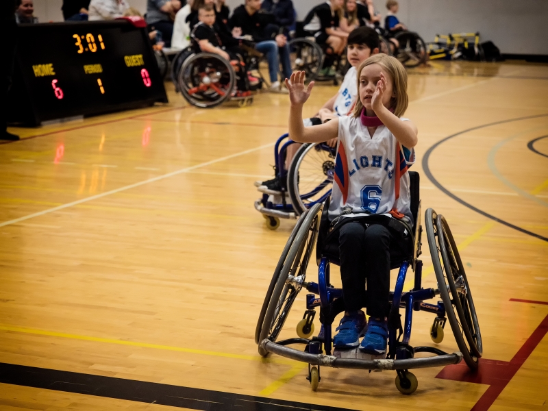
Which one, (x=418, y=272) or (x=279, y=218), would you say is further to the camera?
(x=279, y=218)

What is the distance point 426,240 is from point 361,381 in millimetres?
1892

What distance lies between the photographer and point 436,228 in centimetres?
274

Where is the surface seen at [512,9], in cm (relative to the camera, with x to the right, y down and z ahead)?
(500, -411, 1744)

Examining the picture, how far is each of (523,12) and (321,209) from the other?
15875 millimetres

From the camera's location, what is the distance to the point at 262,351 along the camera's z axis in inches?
113

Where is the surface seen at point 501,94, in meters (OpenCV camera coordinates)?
(3.15, -1.53, 11.51)

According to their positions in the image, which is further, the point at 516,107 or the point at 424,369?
the point at 516,107

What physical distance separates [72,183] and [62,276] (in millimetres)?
2123

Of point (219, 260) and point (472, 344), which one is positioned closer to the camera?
point (472, 344)

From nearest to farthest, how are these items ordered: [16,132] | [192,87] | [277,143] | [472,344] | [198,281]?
[472,344] < [198,281] < [277,143] < [16,132] < [192,87]

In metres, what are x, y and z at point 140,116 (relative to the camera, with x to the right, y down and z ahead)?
(-1.48, -0.99, 9.25)

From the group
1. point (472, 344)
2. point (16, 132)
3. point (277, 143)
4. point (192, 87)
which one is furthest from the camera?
point (192, 87)

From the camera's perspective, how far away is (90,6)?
10.6m

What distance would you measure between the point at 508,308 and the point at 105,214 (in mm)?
2576

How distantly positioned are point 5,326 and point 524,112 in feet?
25.8

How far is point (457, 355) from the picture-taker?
8.62 ft

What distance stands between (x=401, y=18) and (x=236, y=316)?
15.8 m

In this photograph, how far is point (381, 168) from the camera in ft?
9.20

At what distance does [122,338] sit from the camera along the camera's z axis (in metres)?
3.11

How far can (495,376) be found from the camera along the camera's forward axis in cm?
276

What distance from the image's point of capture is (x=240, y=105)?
10.2 metres

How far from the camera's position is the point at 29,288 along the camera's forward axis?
3.68 m
